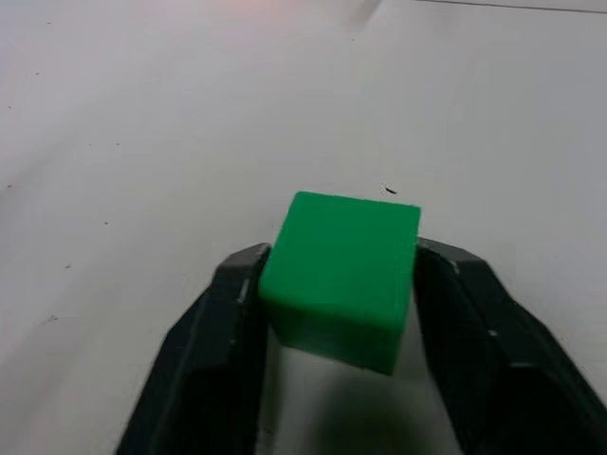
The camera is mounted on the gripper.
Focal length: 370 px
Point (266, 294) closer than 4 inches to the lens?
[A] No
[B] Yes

[B] Yes

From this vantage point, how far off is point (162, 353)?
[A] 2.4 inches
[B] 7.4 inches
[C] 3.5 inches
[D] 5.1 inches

[A] 2.4 inches

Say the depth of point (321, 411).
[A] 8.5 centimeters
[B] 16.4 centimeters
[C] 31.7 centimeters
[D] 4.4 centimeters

[A] 8.5 centimeters

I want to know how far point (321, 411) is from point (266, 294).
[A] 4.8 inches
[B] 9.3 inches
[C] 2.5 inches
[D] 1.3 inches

[D] 1.3 inches

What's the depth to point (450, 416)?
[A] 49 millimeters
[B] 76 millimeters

[B] 76 millimeters

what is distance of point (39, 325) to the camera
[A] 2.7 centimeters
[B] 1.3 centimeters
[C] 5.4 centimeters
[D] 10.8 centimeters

[D] 10.8 centimeters

